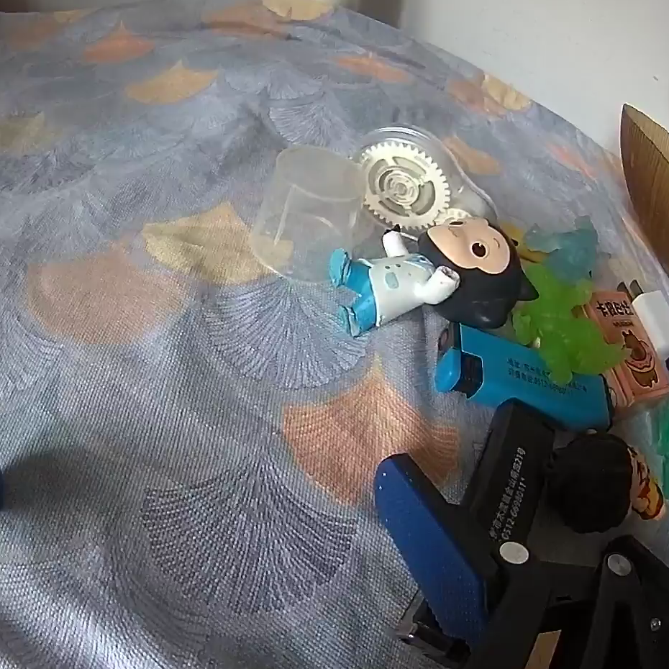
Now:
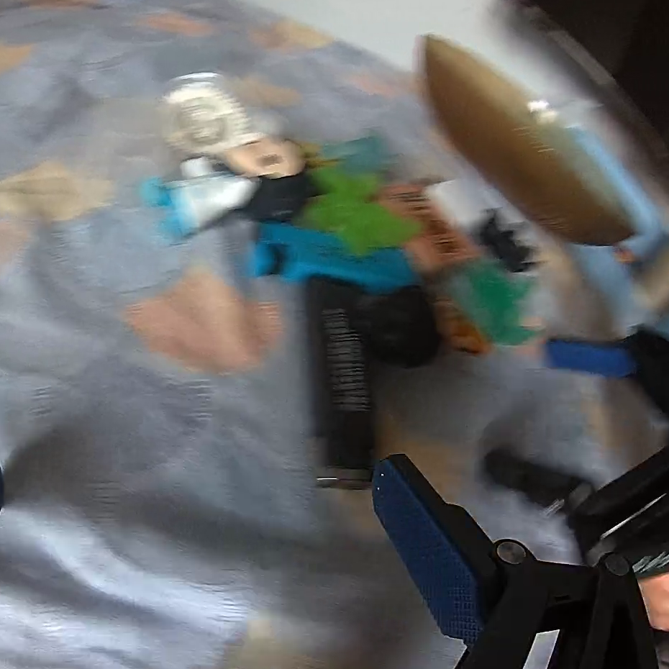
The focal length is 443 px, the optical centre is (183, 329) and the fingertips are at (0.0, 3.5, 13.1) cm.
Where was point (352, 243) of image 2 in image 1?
[553, 365]
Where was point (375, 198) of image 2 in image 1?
[582, 310]
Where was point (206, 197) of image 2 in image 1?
[398, 283]
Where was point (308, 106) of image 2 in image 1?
[507, 177]
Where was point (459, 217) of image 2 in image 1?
[659, 339]
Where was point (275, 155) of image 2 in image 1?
[484, 243]
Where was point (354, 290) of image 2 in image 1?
[542, 424]
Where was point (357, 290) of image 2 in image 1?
[545, 425]
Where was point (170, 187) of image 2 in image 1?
[356, 264]
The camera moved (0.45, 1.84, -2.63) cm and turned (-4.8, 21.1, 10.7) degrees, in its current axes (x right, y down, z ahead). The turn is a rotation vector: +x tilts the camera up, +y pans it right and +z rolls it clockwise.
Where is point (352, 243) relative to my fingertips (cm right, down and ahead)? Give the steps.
Same point in image 1: (553, 365)
Lens distortion: noticeable, but triangulation still works here
Without the rotation = (553, 365) rotated by (4.8, -21.1, -10.7) degrees = (332, 282)
Parallax in y = 282 − 243 = 39 px
Pixels from centre = 282 − 329 = -47 px
Depth = (focal length × move down − pixels from centre × move ahead) ÷ parallax = (443 × 1.84 − (-47) × (-2.63)) ÷ 39 = (815.12 − 123.61) ÷ 39 = 691.51 ÷ 39 = 17.7 cm
Right of the camera ≈ 7.2 cm
Down from the camera ≈ -3.7 cm
Offset = (right, down, depth) − fingertips = (7.2, -3.7, 17.7) − (0.0, 3.5, 13.1) = (7.2, -7.2, 4.6) cm
Between the fingers? no
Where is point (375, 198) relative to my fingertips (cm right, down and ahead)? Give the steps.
Same point in image 1: (582, 310)
Lens distortion: too large to triangulate
Depth by eye ≈ 17.8 cm
Right of the camera ≈ 8.5 cm
Down from the camera ≈ -5.8 cm
Offset = (right, down, depth) − fingertips = (8.5, -5.8, 17.8) − (0.0, 3.5, 13.1) = (8.5, -9.3, 4.7) cm
Between the fingers? no
